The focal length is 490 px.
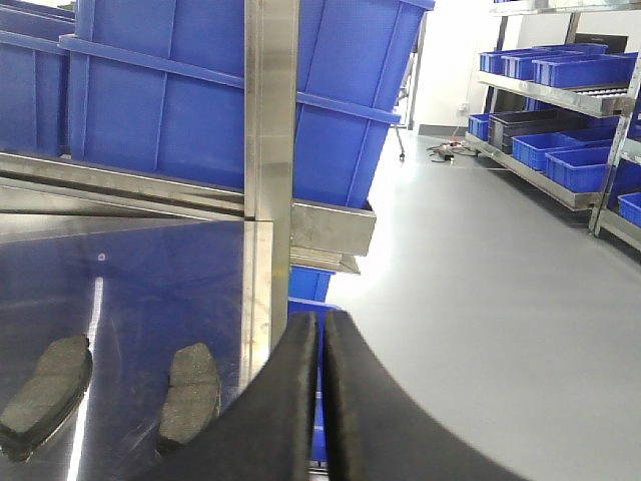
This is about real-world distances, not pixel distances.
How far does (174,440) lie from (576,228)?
123.58 inches

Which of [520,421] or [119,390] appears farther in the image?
[520,421]

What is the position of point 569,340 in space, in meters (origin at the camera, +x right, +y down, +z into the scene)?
(0.955, 0.439, 1.903)

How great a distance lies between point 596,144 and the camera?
3270 mm

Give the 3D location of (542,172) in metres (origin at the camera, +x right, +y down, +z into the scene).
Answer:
(1.437, -0.338, 3.205)

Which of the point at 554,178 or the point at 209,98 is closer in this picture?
the point at 209,98

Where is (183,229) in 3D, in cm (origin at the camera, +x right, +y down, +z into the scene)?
(-16.9, 0.6, 61.7)

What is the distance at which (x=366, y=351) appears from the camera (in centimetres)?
9.9

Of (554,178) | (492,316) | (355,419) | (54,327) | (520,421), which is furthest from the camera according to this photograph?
(554,178)

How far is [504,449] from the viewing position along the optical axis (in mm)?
1392

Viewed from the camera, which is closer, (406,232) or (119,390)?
(119,390)

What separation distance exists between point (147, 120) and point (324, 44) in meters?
0.268

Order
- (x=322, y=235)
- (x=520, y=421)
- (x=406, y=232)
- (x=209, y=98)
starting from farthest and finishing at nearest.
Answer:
1. (x=406, y=232)
2. (x=520, y=421)
3. (x=322, y=235)
4. (x=209, y=98)

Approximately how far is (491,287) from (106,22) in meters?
2.007

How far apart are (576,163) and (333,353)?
3353mm

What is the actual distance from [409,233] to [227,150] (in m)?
2.171

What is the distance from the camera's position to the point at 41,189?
25.34 inches

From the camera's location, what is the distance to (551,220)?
308.7 cm

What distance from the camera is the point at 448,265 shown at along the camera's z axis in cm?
244.3

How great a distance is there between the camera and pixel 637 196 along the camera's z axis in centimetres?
261.0

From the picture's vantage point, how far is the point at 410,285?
2.239 metres

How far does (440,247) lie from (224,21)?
2.162 m

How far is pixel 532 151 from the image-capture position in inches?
130.56
